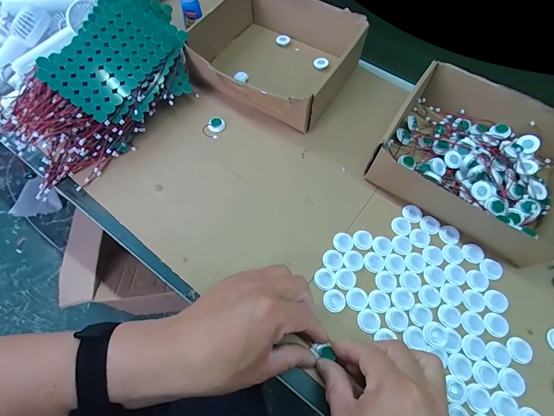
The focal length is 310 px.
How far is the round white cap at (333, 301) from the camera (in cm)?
32.3
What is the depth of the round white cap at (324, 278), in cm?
33.3
